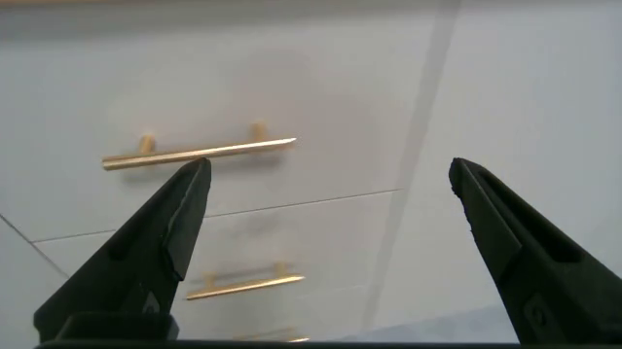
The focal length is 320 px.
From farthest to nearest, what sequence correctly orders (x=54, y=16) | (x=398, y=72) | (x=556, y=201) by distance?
(x=556, y=201) → (x=398, y=72) → (x=54, y=16)

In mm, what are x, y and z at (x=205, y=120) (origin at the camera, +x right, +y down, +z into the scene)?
(-90, -47, 271)

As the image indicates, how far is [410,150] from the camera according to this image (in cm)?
35.3

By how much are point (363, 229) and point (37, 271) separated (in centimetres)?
38.6

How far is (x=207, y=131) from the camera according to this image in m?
0.279

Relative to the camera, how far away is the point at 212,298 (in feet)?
1.527

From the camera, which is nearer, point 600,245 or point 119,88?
point 119,88

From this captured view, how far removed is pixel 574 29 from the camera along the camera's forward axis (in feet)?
0.931

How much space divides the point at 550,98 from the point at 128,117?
0.415 meters

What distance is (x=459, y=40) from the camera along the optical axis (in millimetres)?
271

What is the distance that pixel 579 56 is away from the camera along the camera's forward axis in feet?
1.007

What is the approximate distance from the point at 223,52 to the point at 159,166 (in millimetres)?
126

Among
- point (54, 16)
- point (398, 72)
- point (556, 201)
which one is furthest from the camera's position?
point (556, 201)

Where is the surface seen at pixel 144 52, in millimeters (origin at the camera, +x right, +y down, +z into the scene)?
(-118, -86, 222)

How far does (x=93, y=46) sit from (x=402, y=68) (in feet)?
0.780

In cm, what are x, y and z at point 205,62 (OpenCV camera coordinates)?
(-7.9, -8.4, 23.7)

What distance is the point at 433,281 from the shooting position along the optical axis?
0.595 metres

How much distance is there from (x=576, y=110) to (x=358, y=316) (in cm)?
49.4

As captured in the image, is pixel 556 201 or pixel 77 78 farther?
pixel 556 201

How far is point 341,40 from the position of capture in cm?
24.9

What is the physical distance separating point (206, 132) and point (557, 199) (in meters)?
0.523

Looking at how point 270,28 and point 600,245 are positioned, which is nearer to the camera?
point 270,28

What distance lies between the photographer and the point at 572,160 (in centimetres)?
42.9
